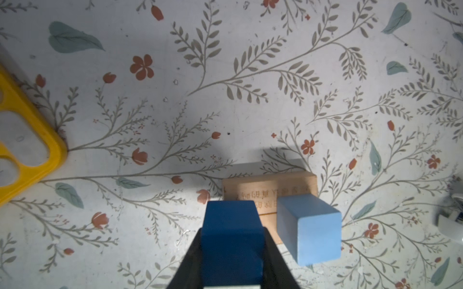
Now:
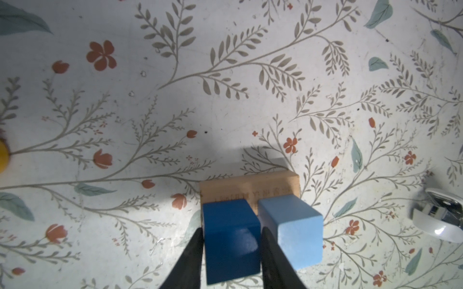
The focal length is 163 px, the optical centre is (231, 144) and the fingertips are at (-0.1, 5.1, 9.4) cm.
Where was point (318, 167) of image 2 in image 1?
[335, 169]
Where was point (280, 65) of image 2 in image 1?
[298, 72]
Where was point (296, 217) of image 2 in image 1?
[314, 213]
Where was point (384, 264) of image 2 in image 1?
[407, 272]
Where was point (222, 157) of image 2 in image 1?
[243, 157]
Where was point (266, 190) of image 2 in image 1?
[284, 189]
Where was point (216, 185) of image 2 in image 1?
[237, 183]
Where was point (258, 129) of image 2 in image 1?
[277, 131]
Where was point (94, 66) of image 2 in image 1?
[136, 76]
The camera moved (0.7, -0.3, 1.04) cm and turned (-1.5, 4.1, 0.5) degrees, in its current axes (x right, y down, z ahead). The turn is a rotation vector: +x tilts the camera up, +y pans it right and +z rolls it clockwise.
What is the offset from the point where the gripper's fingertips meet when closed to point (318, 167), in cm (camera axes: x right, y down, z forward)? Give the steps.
In image 1: (335, 169)
Lens distortion: small
With the camera's turn undone = (335, 169) rotated by (1.5, -4.1, -0.5) degrees = (319, 163)
Shift in y = 163 - 167 = -4 px, too small to triangulate
Estimated depth ≈ 14.4 cm
Right of the camera = (x - centre x) × depth / focal length = (318 - 231) × 14.4 / 163 = 7.7 cm
Down from the camera = (y - centre y) × depth / focal length = (167 - 144) × 14.4 / 163 = 2.0 cm
Offset = (right, down, depth) - fingertips = (7.7, 2.0, 14.4) - (-0.1, 5.1, 9.4) = (7.8, -3.1, 5.0) cm
Between the fingers? no
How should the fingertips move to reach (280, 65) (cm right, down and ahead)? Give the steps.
In image 1: (298, 72)
Lens distortion: small
With the camera's turn undone = (298, 72) rotated by (1.5, -4.1, -0.5) degrees = (285, 68)
Shift in x = 285 - 280 = 5 px, too small to triangulate
Estimated depth ≈ 12.6 cm
Right of the camera ≈ 3.8 cm
Down from the camera ≈ -5.7 cm
Offset = (right, down, depth) - fingertips = (3.8, -5.7, 12.6) - (-0.1, 5.1, 9.4) = (3.9, -10.8, 3.2) cm
Between the fingers? no
